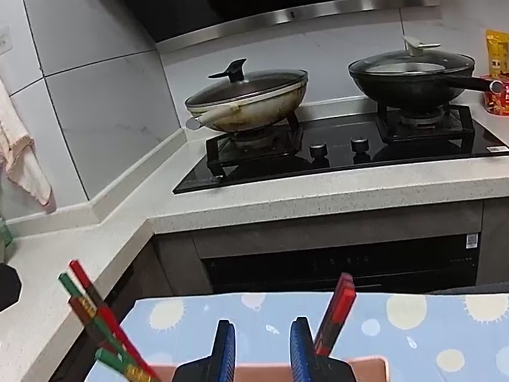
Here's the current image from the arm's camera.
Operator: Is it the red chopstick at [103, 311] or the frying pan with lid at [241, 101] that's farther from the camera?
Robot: frying pan with lid
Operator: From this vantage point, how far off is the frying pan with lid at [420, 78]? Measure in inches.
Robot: 27.0
